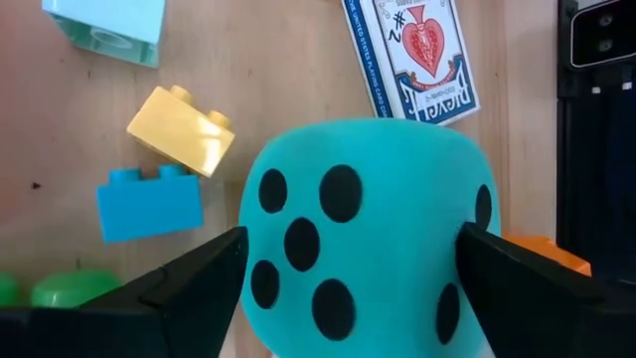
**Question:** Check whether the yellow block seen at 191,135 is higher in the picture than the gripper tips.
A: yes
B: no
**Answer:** A

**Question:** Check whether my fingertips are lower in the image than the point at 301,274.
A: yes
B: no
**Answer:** B

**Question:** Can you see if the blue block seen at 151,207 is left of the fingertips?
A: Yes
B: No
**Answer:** A

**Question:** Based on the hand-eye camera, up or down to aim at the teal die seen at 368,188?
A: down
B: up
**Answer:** B

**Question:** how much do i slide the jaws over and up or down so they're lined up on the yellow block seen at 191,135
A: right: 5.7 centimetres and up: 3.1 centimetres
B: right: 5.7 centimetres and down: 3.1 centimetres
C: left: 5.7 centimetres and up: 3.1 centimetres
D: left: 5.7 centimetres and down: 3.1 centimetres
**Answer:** C

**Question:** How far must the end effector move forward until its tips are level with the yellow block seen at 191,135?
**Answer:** 1.8 centimetres

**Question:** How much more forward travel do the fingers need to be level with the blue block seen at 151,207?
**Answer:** 0.5 centimetres

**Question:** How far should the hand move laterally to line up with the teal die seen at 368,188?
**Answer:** Right: 0.3 centimetres

